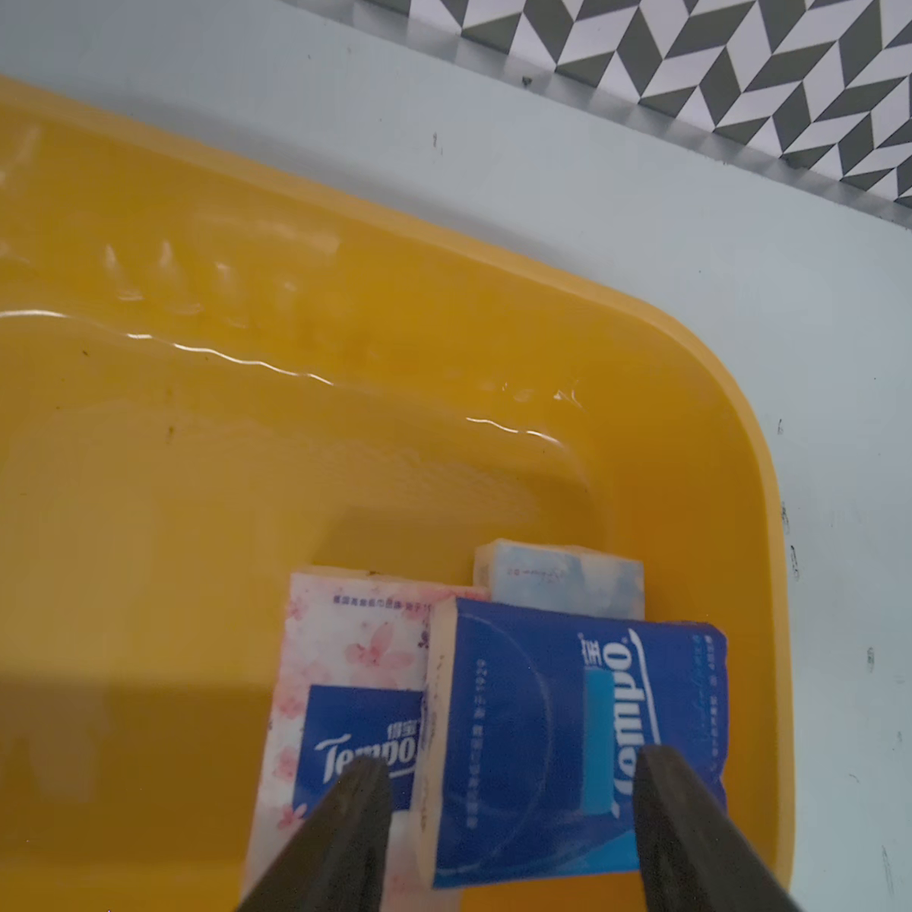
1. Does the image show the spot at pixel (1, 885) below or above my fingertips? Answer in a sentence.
In the image, the spot at pixel (1, 885) is below the fingertips.
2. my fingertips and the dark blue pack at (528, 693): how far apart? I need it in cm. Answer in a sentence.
The distance separating the dark blue pack at (528, 693) from the fingertips is 2.8 centimeters.
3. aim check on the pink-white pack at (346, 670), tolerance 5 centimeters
yes
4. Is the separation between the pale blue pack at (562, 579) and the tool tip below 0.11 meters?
yes
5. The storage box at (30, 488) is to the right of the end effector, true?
no
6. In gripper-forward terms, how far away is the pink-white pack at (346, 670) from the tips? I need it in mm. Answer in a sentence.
In the gripper's forward direction, the gap from the tips to the pink-white pack at (346, 670) measures 29 millimeters.
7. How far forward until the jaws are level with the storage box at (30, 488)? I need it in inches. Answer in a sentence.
Depth-wise, along the approach, the storage box at (30, 488) lies in front of the fingers by 2.4 inches.
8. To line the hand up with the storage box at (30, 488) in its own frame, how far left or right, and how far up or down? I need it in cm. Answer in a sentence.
The in-plane displacement from the gripper axis to the storage box at (30, 488) amounts to 12.5 centimeters to the left and 2.0 centimeters up.
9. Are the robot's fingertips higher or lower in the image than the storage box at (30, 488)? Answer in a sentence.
In the image, the robot's fingertips appear lower than the storage box at (30, 488).
